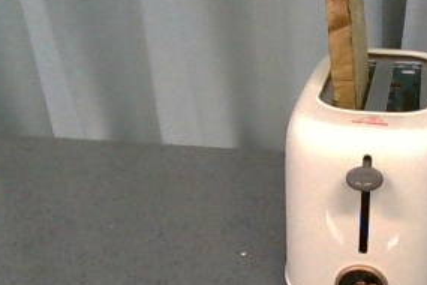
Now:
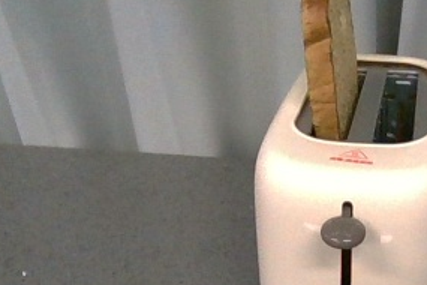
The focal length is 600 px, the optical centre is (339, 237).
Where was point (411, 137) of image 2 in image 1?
[418, 107]
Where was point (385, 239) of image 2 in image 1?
[399, 189]
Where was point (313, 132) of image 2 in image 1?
[335, 104]
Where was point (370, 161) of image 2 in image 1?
[386, 123]
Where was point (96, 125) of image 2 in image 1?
[123, 118]
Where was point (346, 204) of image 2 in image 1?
[366, 157]
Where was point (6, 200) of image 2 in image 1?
[44, 182]
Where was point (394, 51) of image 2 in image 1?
[399, 47]
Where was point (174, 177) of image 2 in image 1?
[196, 165]
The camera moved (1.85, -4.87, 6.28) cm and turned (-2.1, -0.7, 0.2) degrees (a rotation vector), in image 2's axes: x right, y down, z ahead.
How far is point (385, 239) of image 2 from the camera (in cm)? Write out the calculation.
Match in image 1: (399, 189)
Lens distortion: small
Corrected for the turn = (399, 189) rotated by (2.1, 0.7, -0.2) degrees = (406, 166)
Shift in y = 166 − 239 = -73 px
Pixels from centre = 166 − 237 = -71 px
Depth = (focal length × move down − pixels from centre × move ahead) / shift = (600 × (-4.87) − (-71) × 6.28) / (-73) = (-2922 − (-445.88)) / (-73) = -2476.12 / (-73) = 33.9 cm
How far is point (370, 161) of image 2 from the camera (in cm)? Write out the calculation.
Match in image 1: (386, 123)
Lens distortion: small
Corrected for the turn = (386, 123) rotated by (2.1, 0.7, -0.2) degrees = (393, 100)
Shift in y = 100 − 161 = -61 px
Pixels from centre = 100 − 237 = -137 px
Depth = (focal length × move down − pixels from centre × move ahead) / shift = (600 × (-4.87) − (-137) × 6.28) / (-61) = (-2922 − (-860.36)) / (-61) = -2061.64 / (-61) = 33.8 cm
